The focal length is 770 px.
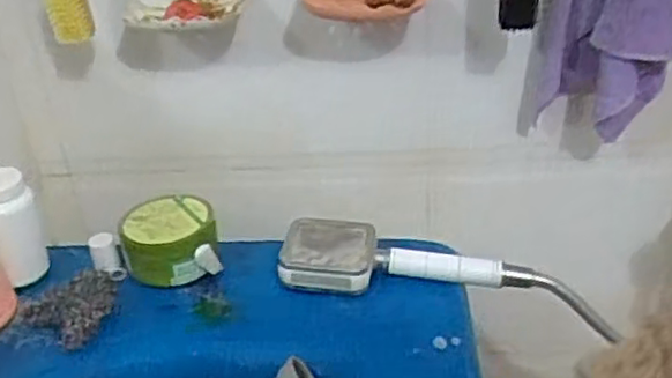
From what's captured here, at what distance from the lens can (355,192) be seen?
2.979ft

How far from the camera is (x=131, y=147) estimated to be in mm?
927

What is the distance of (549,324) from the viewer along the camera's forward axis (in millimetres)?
983

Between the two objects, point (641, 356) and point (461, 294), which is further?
point (461, 294)

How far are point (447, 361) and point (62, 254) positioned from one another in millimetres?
445

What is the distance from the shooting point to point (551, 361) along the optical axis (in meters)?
0.995

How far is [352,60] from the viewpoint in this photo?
0.841m

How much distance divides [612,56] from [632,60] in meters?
0.018

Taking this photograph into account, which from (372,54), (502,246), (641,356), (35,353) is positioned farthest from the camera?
(502,246)

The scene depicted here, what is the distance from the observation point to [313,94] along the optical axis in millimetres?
862

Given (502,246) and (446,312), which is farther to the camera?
(502,246)

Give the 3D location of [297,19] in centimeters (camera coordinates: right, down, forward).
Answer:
(-4.2, -18.1, 81.7)

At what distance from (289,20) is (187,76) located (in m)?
0.140

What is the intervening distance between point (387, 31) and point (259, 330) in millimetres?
345

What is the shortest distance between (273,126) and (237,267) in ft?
0.591

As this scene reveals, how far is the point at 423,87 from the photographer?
33.34 inches

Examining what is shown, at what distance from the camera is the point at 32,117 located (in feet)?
2.859

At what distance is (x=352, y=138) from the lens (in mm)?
880

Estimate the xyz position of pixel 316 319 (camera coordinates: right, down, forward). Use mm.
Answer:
(-19, 126, 742)

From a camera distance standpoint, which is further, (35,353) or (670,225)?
(670,225)

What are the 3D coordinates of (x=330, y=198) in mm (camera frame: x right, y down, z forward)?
(-7, 11, 913)

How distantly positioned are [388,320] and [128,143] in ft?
1.320

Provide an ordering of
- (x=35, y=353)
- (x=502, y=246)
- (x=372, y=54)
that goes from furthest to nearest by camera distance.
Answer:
(x=502, y=246) > (x=372, y=54) > (x=35, y=353)
